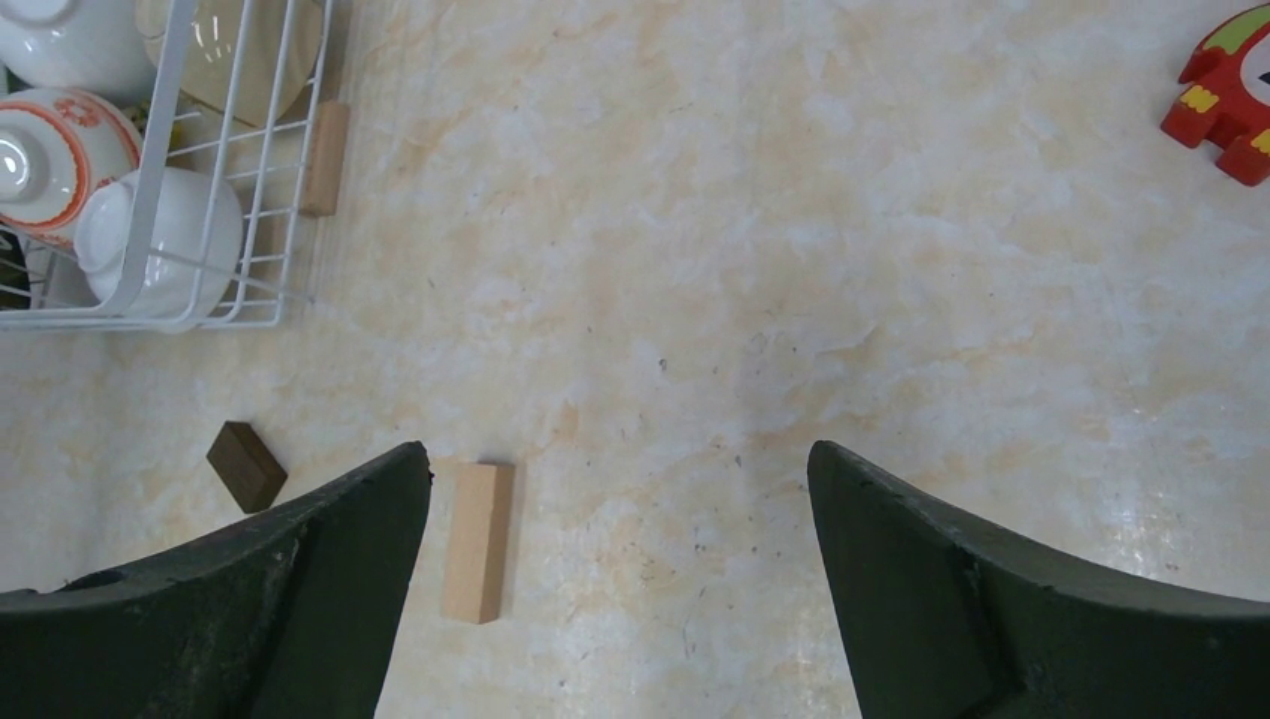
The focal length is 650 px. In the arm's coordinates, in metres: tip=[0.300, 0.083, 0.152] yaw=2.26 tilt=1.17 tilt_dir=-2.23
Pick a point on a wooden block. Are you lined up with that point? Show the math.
Wooden block: pixel (482, 486)
Going straight down, the gripper lands at: (773, 487)
Offset right in the image ≈ -0.139 m
Offset up in the image ≈ 0.002 m
Image right, in the arm's axes = (cos(yaw), sin(yaw)) = (cos(2.26), sin(2.26)) = (-0.636, 0.772)
Image up, in the arm's axes = (-sin(yaw), cos(yaw)) = (-0.772, -0.636)
Move = offset right × image right + offset up × image up = -0.139 × (-0.636, 0.772) + 0.002 × (-0.772, -0.636) = (0.087, -0.109) m
New position = tip + move = (0.300, 0.083) + (0.087, -0.109) = (0.387, -0.026) m
Length of the move = √(0.087² + (-0.109)²) = 0.139 m
Lined up (within 0.02 m)? 0.139 ≥ 0.02, so no
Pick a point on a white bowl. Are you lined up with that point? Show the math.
White bowl: pixel (165, 298)
Going straight down, the gripper lands at: (773, 487)
Offset right in the image ≈ -0.351 m
Offset up in the image ≈ 0.116 m
Image right, in the arm's axes = (cos(yaw), sin(yaw)) = (cos(2.26), sin(2.26)) = (-0.636, 0.772)
Image up, in the arm's axes = (-sin(yaw), cos(yaw)) = (-0.772, -0.636)
Move = offset right × image right + offset up × image up = -0.351 × (-0.636, 0.772) + 0.116 × (-0.772, -0.636) = (0.134, -0.345) m
New position = tip + move = (0.300, 0.083) + (0.134, -0.345) = (0.434, -0.262) m
Length of the move = √(0.134² + (-0.345)²) = 0.370 m
Lined up (within 0.02 m)? 0.370 ≥ 0.02, so no
